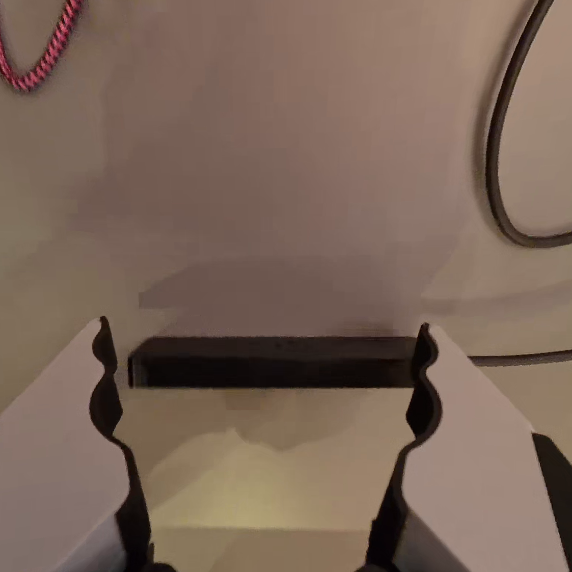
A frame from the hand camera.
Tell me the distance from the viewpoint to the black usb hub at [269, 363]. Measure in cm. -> Maybe 14 centimeters.
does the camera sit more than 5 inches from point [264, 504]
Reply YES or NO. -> YES
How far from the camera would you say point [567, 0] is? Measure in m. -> I'd estimate 0.15 meters.
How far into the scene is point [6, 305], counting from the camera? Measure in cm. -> Somewhere near 16 centimeters.
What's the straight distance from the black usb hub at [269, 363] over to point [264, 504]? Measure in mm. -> It's about 81 millimeters.
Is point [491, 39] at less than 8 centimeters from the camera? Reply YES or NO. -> NO
